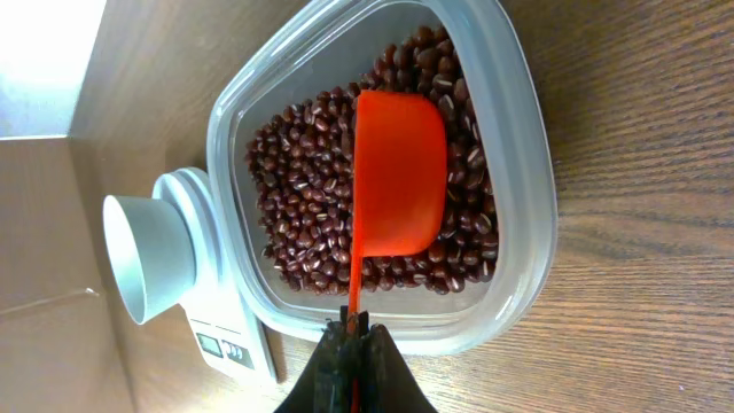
Q1. What is the distance between the camera and the spot at (251, 224)?
A1. 7.8 inches.

Q2. What is the distance between the camera and the spot at (658, 199)?
A2. 4.9 inches.

Q3. What is the distance between the camera and the spot at (60, 227)?
A3. 37.3 inches.

Q4. What is the distance between the camera and the spot at (326, 192)?
A4. 6.5 inches.

Q5. What is the distance between the camera and the spot at (579, 384)?
A5. 6.0 inches.

Q6. What is the distance between the camera and the spot at (560, 289)?
A6. 6.0 inches.

